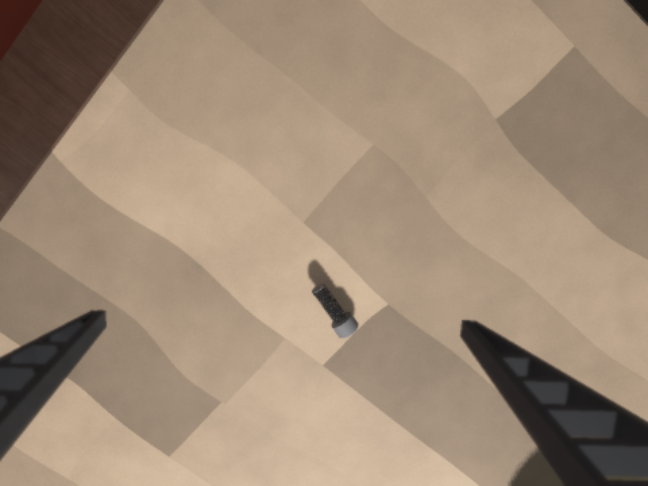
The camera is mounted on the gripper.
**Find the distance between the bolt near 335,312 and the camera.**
roughly 27.9 cm

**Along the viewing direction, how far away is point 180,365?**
roughly 29.1 cm

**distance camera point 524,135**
roughly 27.2 cm

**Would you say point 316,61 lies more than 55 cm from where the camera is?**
no

